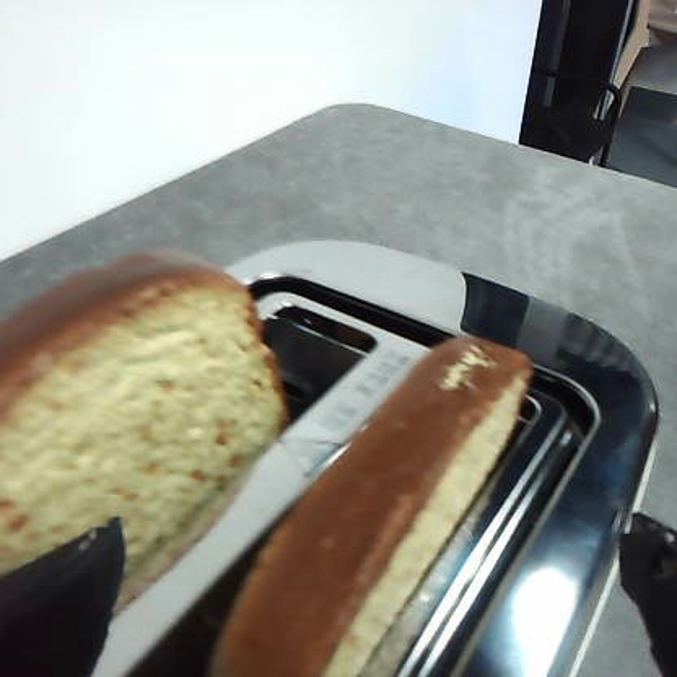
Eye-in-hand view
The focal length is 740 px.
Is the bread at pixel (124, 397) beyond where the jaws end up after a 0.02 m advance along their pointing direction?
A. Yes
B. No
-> A.
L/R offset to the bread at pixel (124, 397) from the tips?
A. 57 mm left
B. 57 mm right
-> A.
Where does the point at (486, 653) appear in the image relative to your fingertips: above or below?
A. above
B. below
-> B.
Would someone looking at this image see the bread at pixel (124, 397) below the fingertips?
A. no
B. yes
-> A.
